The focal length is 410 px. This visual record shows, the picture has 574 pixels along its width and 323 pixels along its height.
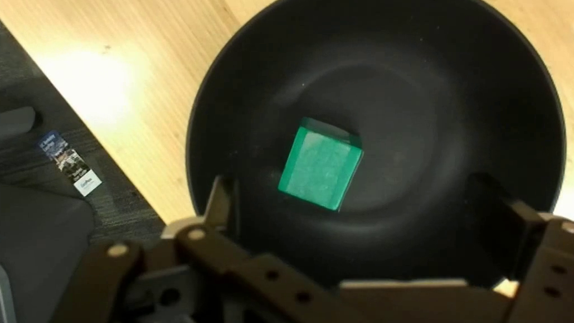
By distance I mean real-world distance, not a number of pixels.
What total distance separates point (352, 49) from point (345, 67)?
0.035 feet

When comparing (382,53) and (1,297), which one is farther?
(1,297)

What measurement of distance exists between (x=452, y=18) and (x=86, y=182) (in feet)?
3.89

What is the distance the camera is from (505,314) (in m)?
0.07

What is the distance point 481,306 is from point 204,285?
7.0cm

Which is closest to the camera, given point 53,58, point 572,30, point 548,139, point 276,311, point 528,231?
point 276,311

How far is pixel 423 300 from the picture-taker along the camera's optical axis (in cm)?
8.9

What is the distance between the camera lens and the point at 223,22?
9.97 inches

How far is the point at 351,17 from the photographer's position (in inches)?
8.29

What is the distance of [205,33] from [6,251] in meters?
0.91

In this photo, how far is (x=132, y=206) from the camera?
3.858 ft

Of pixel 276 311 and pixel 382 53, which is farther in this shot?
pixel 382 53

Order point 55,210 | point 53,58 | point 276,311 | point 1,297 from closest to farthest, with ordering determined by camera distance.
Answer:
point 276,311
point 53,58
point 1,297
point 55,210

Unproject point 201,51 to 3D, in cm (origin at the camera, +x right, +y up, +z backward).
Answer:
(-5.4, 6.9, -26.0)

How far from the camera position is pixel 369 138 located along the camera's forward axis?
250 millimetres

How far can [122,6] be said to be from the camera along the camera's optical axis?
262mm

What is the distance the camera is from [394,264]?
0.23 m

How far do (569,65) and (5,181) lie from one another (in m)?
1.41

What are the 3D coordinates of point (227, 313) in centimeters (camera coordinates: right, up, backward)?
(-1.4, -3.6, -9.6)

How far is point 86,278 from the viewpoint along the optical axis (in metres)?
0.09

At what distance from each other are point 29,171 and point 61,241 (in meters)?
0.27

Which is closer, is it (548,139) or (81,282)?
(81,282)

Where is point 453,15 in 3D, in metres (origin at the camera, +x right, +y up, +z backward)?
(0.076, 0.066, -0.189)
